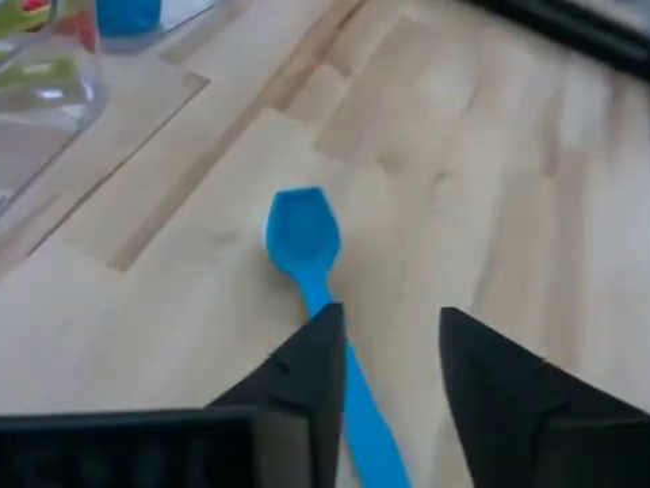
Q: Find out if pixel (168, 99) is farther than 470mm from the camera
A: no
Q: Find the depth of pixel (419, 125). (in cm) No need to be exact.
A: roughly 34cm
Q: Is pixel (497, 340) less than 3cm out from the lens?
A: no
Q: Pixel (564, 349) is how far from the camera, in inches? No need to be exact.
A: roughly 10in
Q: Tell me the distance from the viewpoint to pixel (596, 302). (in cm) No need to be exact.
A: roughly 28cm
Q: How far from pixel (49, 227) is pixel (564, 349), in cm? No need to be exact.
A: roughly 30cm
